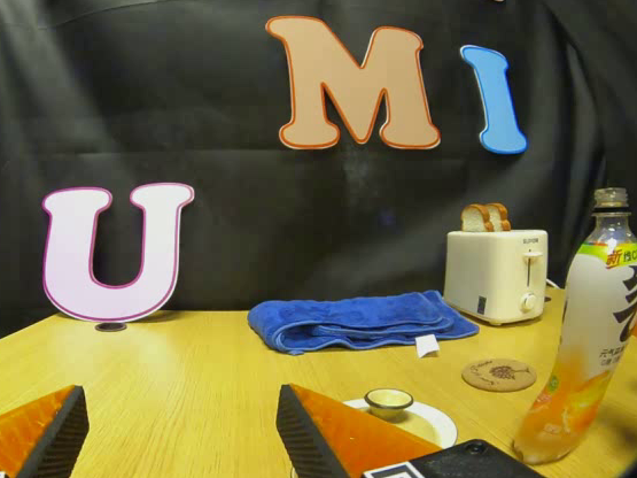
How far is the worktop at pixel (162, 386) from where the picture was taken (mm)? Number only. 330
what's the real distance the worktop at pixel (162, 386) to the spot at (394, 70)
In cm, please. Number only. 82.4
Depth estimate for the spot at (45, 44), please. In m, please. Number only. 0.585
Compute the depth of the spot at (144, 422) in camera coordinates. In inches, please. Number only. 9.8
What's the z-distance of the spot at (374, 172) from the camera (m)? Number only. 0.798
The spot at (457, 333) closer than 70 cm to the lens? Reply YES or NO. YES.
